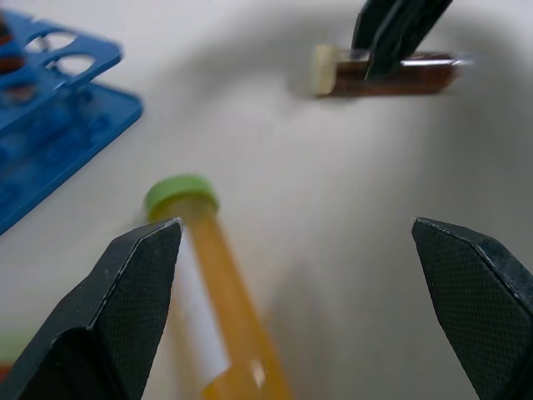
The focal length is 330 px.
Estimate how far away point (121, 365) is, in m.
0.062
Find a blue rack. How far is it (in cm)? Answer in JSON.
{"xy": [52, 133], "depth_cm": 19.9}
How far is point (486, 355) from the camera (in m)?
0.067
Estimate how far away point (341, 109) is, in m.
0.223
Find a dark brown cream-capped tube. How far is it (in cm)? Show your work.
Pixel: (426, 72)
Endpoints: (314, 70), (458, 70)
Size in the image = 458 − 314 = 144 px
Actual size ≈ 10.5 cm
Distance = focal length × actual size / size in the image = 330 × 10.5 / 144 = 24.1 cm
